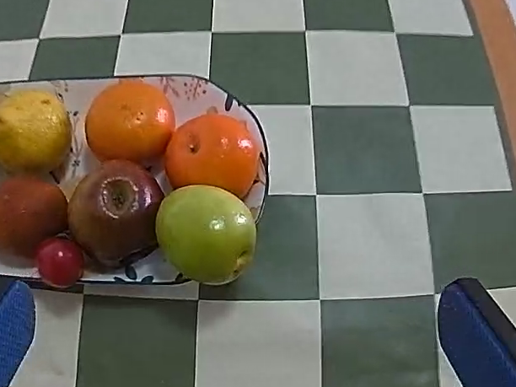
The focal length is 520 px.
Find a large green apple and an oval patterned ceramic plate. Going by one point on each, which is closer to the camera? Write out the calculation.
Large green apple: pixel (206, 227), depth ~ 28.1 cm
Oval patterned ceramic plate: pixel (193, 98), depth ~ 38.9 cm
Compare the depths: 28.1 < 38.9
Answer: large green apple
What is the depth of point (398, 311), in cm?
32.4
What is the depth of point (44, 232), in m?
0.312
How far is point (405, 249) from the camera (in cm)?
34.5
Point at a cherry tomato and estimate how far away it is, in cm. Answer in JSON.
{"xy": [57, 257], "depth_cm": 29.9}
